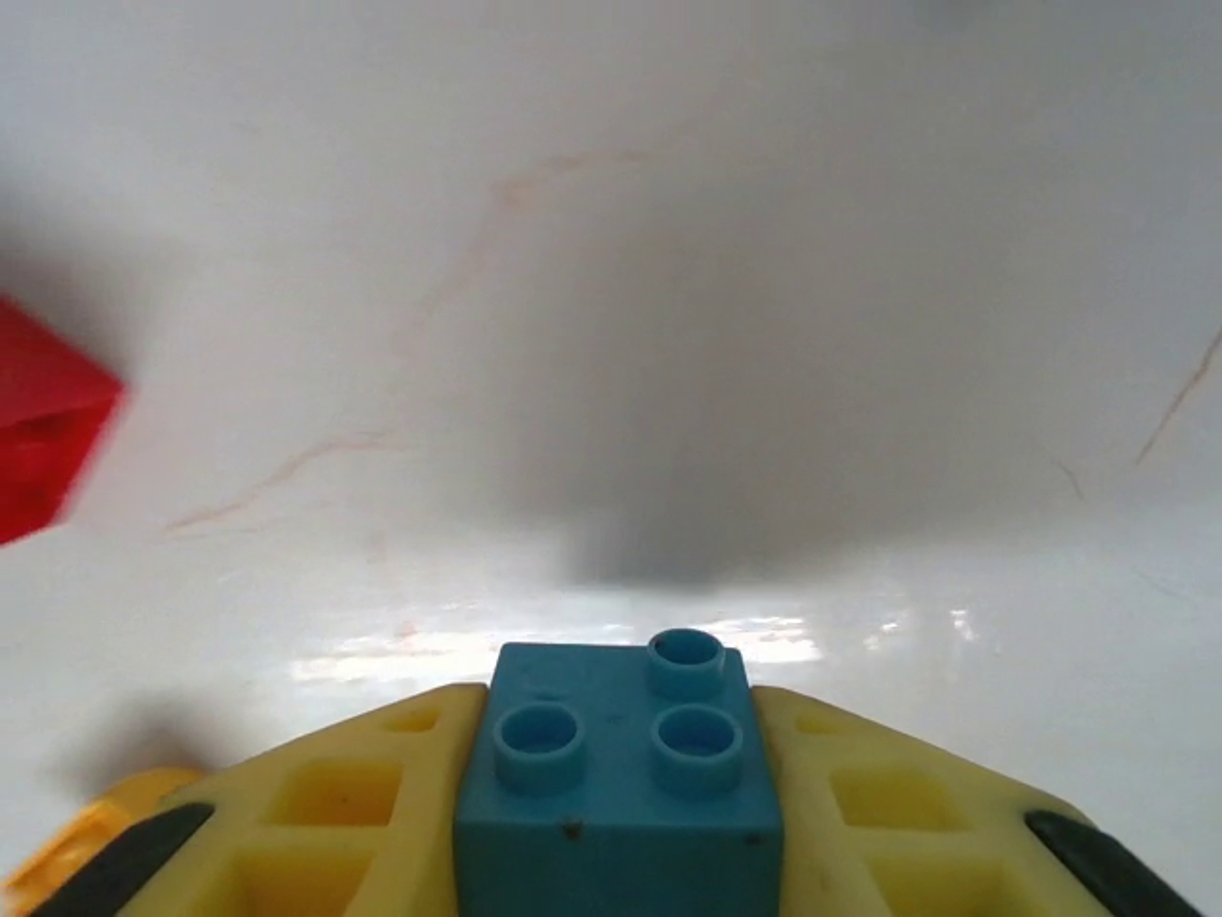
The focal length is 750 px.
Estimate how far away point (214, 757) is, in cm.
14.3
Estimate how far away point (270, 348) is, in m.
0.121
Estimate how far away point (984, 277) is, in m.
0.107
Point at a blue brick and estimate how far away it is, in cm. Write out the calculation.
Location: (617, 797)
Endpoints: (466, 773), (768, 773)
Size in pixels = 768 - 466 = 302 px
True size ~ 2.9 cm
Distance = focal length * true size / size in pixels = 750 * 2.9 / 302 = 7.2 cm
